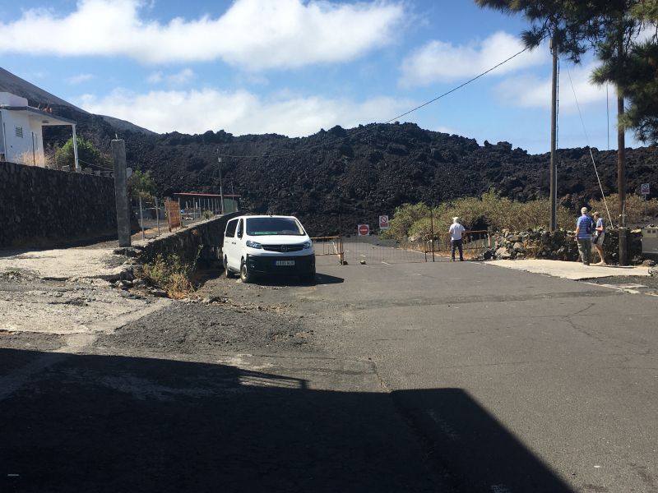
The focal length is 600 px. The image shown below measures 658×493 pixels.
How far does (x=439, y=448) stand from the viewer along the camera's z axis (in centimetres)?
423

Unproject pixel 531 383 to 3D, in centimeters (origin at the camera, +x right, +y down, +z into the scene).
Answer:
(195, 132, 582)

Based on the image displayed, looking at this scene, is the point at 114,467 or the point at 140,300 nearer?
the point at 114,467

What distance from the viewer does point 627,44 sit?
1241cm

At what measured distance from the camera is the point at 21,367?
5359 mm

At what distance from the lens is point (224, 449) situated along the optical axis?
404 cm

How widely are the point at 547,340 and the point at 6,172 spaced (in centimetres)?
1671

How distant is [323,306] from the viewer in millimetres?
11211

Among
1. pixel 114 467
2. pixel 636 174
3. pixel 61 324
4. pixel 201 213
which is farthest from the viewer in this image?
pixel 636 174

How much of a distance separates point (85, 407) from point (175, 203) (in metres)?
20.6

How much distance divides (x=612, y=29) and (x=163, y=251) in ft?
40.7

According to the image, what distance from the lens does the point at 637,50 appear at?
12047 millimetres

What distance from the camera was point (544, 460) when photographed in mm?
4012

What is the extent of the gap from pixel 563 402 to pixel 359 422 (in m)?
1.85

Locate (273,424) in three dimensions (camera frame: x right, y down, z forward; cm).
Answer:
(-42, 135, 459)

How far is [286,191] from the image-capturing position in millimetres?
78125

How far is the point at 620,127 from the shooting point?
42.5 ft

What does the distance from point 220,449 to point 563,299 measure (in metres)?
8.95

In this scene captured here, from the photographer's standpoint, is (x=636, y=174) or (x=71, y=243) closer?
(x=71, y=243)

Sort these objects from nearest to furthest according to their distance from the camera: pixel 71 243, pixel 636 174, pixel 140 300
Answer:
pixel 140 300, pixel 71 243, pixel 636 174

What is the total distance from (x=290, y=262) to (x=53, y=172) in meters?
12.3

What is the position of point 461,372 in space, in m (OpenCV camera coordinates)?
(1.37, 1.31, 6.28)
